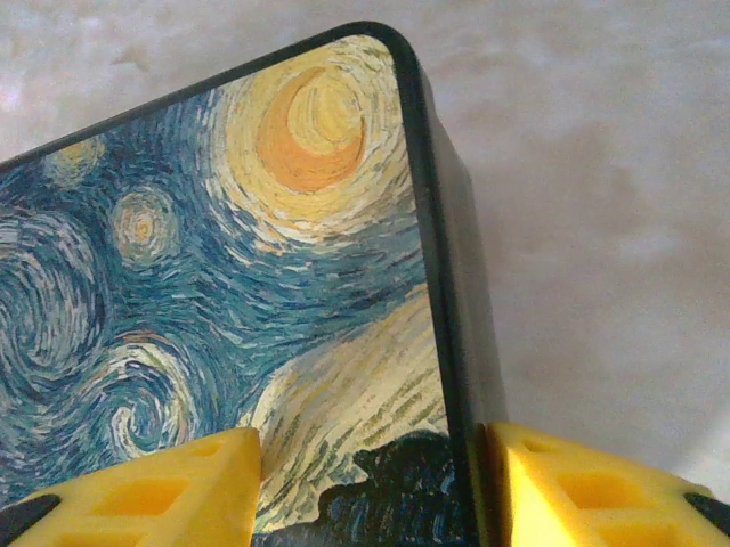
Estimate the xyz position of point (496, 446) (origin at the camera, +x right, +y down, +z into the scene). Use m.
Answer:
(0.024, 0.030, 0.081)

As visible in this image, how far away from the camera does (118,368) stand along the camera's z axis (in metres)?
0.109

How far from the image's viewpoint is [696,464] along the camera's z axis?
135 millimetres

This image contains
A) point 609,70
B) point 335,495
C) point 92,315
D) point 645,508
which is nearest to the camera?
point 645,508

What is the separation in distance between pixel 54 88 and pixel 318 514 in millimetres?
287

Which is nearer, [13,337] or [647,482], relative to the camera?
[647,482]

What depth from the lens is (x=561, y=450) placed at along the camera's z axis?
7.7 centimetres

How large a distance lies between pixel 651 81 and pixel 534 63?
0.126 feet

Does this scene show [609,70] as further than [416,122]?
Yes

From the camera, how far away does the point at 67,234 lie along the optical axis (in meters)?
0.119

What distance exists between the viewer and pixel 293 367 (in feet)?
0.297

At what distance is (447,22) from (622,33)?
6.1 cm

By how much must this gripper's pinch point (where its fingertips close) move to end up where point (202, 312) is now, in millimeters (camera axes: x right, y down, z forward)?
(-37, -28, 7)

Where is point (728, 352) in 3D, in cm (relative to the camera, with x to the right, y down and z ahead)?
(11.0, 2.2, 13.4)

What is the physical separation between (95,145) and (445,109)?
0.119m

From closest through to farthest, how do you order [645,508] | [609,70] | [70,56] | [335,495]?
1. [645,508]
2. [335,495]
3. [609,70]
4. [70,56]

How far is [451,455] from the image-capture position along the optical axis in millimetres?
77

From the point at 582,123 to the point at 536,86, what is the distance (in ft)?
0.070

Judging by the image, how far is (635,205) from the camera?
0.145 m

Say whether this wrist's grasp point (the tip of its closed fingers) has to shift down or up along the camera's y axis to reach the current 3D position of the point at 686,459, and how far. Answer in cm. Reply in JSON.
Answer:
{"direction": "down", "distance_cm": 2.1}

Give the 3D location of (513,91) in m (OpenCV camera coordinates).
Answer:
(0.054, -0.068, 0.162)

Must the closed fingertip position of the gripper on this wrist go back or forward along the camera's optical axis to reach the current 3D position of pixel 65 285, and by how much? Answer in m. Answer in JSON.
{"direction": "forward", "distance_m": 0.024}

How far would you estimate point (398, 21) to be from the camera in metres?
0.180

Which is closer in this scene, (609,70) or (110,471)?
(110,471)

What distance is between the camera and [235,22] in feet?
0.690

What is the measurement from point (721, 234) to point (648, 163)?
0.031 meters

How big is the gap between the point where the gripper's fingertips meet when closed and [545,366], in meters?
0.085
